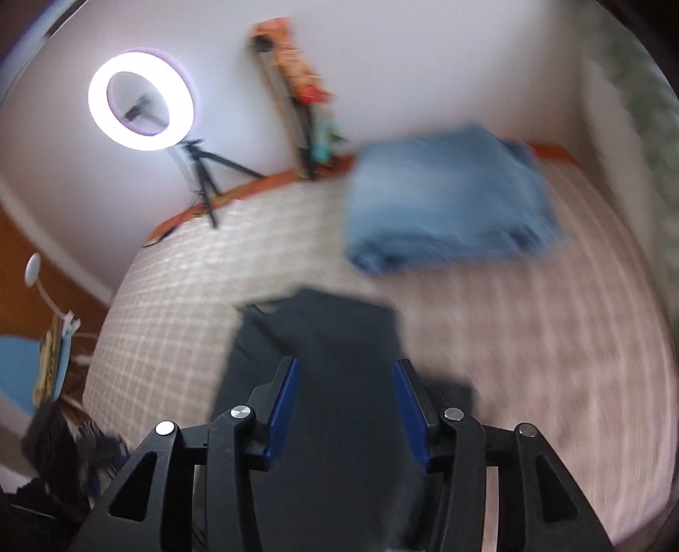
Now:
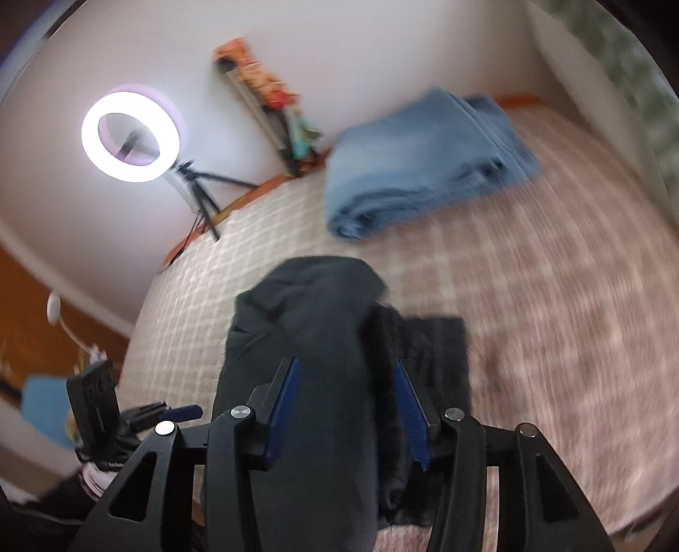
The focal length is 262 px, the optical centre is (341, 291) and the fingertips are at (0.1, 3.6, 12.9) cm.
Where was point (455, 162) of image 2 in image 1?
[488, 219]
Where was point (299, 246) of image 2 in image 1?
[309, 262]
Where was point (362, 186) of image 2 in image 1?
[391, 220]
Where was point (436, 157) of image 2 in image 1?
[469, 206]
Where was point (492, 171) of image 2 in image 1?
[521, 235]
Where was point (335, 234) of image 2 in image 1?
[351, 261]
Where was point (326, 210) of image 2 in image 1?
[346, 232]
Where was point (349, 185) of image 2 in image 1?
[376, 214]
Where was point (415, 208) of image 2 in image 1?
[439, 255]
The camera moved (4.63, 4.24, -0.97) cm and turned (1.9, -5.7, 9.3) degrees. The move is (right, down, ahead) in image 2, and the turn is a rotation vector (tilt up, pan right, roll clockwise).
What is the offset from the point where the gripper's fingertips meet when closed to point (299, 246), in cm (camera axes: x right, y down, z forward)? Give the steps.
Match in image 1: (309, 262)
Lens distortion: small
Without the rotation = (309, 262) rotated by (-1.9, 5.7, -9.3) degrees = (332, 274)
Disparity in x = 332 − 299 = 33 px
Pixels from centre = 332 − 341 = -9 px
Depth = (focal length × move right − pixels from centre × move ahead) / disparity = (262 × 4.63 − (-9) × (-0.97)) / 33 = (1213.06 − 8.73) / 33 = 1204.33 / 33 = 36.5 cm
Right of the camera ≈ -6.0 cm
Down from the camera ≈ -6.5 cm
From the fingertips = (right, down, depth) − fingertips = (-6.0, -6.5, 36.5) − (0.1, 3.6, 12.9) = (-6.1, -10.1, 23.6) cm
Between the fingers? no
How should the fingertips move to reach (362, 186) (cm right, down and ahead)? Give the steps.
Match in image 1: (391, 220)
Lens distortion: small
Without the rotation = (391, 220) rotated by (-1.9, 5.7, -9.3) degrees = (406, 218)
Disparity in x = 406 − 362 = 44 px
Pixels from centre = 406 − 341 = 65 px
Depth = (focal length × move right − pixels from centre × move ahead) / disparity = (262 × 4.63 − 65 × (-0.97)) / 44 = (1213.06 − (-63.05)) / 44 = 1276.11 / 44 = 29.0 cm
Right of the camera ≈ 2.4 cm
Down from the camera ≈ -12.3 cm
From the fingertips = (right, down, depth) − fingertips = (2.4, -12.3, 29.0) − (0.1, 3.6, 12.9) = (2.3, -15.9, 16.1) cm
Between the fingers? no
